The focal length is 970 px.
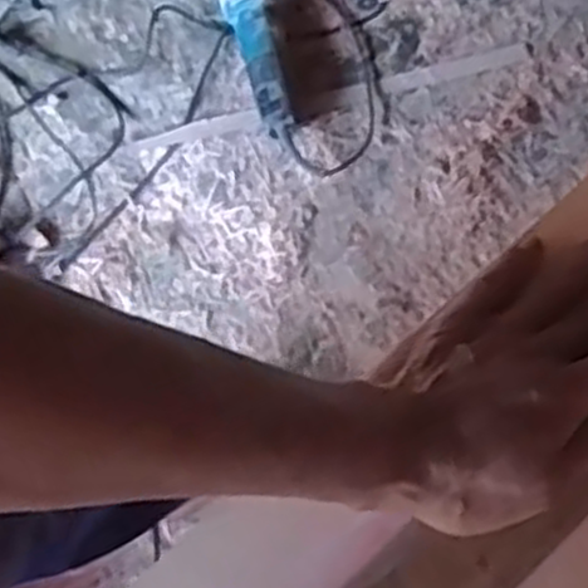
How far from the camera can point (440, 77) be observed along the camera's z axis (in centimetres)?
131.0

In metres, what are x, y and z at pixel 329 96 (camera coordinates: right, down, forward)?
(0.049, -0.267, 1.302)

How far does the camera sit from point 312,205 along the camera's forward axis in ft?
4.138

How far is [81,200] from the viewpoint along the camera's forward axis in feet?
4.190

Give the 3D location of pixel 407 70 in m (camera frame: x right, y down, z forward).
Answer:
(0.156, -0.305, 1.314)

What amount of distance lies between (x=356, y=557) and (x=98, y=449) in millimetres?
176

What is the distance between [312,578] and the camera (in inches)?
18.01

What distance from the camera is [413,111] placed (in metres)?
1.300

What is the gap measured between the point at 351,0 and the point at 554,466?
3.391 ft

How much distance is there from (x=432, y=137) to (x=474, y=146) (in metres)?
0.057

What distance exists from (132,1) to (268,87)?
24.2cm

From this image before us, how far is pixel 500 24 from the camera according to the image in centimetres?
132.7

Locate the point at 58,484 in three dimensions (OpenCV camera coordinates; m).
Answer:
(-0.077, 0.063, 0.327)

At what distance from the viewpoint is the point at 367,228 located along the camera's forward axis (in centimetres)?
125.7

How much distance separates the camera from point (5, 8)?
133.6 centimetres

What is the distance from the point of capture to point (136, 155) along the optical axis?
1292 millimetres

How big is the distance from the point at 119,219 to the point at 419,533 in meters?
0.902

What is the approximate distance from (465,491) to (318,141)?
0.912 meters
